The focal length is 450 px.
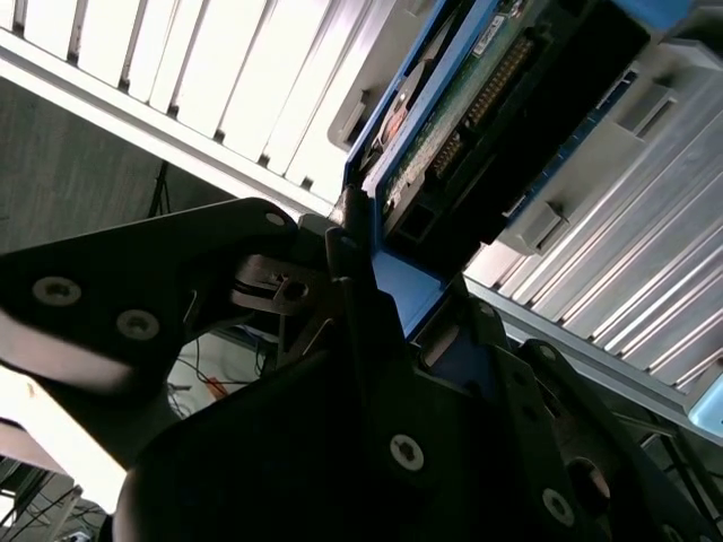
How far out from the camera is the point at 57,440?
2.67 inches

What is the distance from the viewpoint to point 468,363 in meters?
0.11

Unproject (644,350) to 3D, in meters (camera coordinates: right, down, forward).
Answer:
(0.287, 0.083, 0.448)

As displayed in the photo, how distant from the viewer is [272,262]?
10.3 centimetres

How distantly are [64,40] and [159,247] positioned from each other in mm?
347

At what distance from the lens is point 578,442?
0.329 feet

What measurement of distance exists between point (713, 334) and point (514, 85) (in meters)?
0.47

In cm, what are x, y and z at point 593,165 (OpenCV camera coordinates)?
(18.3, -8.1, 34.7)

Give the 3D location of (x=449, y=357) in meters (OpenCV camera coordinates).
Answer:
(0.023, 0.023, 0.117)

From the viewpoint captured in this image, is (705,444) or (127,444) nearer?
(127,444)

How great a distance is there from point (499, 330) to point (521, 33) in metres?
0.07

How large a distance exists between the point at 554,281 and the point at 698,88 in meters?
0.18

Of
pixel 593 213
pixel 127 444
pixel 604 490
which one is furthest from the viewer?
pixel 593 213

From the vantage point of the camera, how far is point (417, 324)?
0.14 metres

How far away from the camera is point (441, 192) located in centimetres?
11.6

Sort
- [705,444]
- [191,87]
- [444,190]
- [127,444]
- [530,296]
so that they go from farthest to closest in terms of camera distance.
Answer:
1. [705,444]
2. [530,296]
3. [191,87]
4. [444,190]
5. [127,444]

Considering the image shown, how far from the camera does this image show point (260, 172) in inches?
14.75

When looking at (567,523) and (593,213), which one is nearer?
(567,523)

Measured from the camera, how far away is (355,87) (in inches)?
12.99

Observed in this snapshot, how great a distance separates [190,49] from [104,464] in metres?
0.34

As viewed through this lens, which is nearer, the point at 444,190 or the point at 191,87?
the point at 444,190

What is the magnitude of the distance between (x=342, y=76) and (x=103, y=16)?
0.583ft

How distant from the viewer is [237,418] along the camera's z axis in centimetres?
6.5
